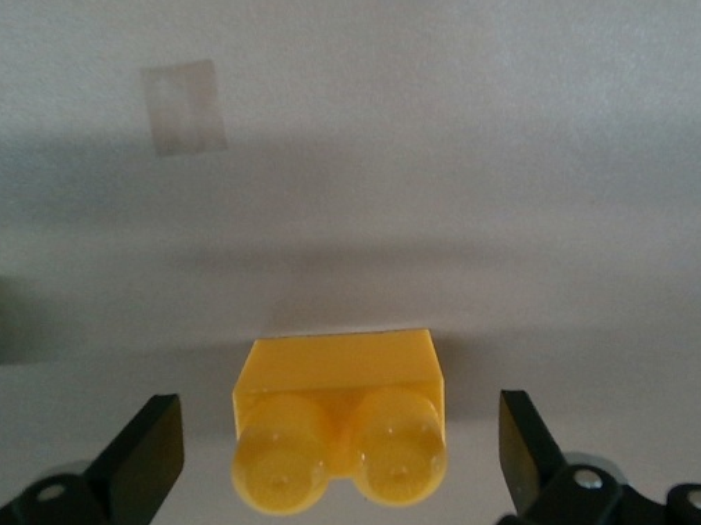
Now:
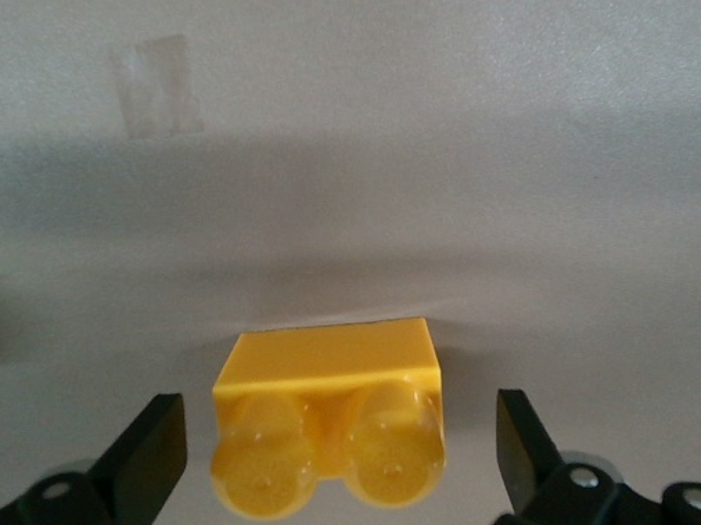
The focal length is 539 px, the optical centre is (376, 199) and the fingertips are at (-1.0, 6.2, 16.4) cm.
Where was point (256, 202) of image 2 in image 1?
[274, 215]
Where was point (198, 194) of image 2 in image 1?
[220, 207]
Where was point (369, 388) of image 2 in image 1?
[376, 394]
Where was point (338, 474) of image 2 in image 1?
[348, 473]
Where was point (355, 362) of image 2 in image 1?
[363, 369]
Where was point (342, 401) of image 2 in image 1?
[351, 405]
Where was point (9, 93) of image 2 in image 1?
[46, 110]
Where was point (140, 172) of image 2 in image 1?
[166, 186]
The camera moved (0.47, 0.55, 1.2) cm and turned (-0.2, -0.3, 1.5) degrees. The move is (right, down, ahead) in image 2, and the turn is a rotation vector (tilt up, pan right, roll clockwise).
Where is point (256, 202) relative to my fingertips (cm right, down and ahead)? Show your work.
Match in image 1: (274, 215)
Lens distortion: small
With the camera's turn undone = (274, 215) rotated by (0.2, 0.3, -1.5) degrees = (277, 216)
Parallax in x = 277 - 256 = 21 px
Pixels from centre = 277 - 376 = -99 px
Depth = (focal length * move right - pixels from centre * move ahead) / parallax = (539 * 0.47 - (-99) * 1.2) / 21 = (253.33 - (-118.8)) / 21 = 372.13 / 21 = 17.7 cm
Right of the camera = (x - centre x) * depth / focal length = (256 - 376) * 17.7 / 539 = -3.9 cm
Down from the camera = (y - centre y) * depth / focal length = (202 - 199) * 17.7 / 539 = 0.1 cm
From the fingertips = (right, down, depth) - fingertips = (-3.9, 0.1, 17.7) - (-1.0, 6.2, 16.4) = (-2.9, -6.1, 1.3) cm
Between the fingers? no
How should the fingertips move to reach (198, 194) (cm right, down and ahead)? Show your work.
Match in image 1: (220, 207)
Lens distortion: small
With the camera's turn undone = (220, 207) rotated by (0.2, 0.3, -1.5) degrees = (223, 209)
Parallax in x = 223 - 198 = 25 px
Pixels from centre = 223 - 376 = -153 px
Depth = (focal length * move right - pixels from centre * move ahead) / parallax = (539 * 0.47 - (-153) * 1.2) / 25 = (253.33 - (-183.6)) / 25 = 436.93 / 25 = 17.5 cm
Right of the camera = (x - centre x) * depth / focal length = (198 - 376) * 17.5 / 539 = -5.8 cm
Down from the camera = (y - centre y) * depth / focal length = (194 - 199) * 17.5 / 539 = -0.2 cm
From the fingertips = (right, down, depth) - fingertips = (-5.8, -0.2, 17.5) - (-1.0, 6.2, 16.4) = (-4.8, -6.4, 1.1) cm
Between the fingers? no
